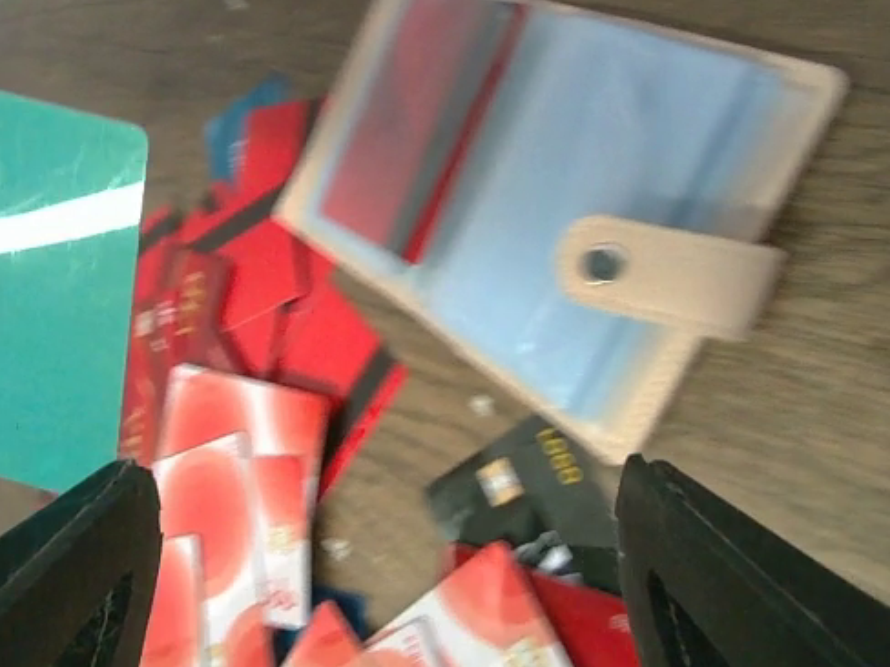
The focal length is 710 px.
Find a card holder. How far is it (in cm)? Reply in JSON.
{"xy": [558, 179], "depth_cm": 19.2}
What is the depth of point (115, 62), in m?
0.423
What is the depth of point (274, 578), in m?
0.240
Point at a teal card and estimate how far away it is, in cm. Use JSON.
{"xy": [8, 389], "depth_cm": 15.0}
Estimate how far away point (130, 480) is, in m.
0.089
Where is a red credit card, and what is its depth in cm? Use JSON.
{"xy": [591, 625], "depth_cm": 17.2}
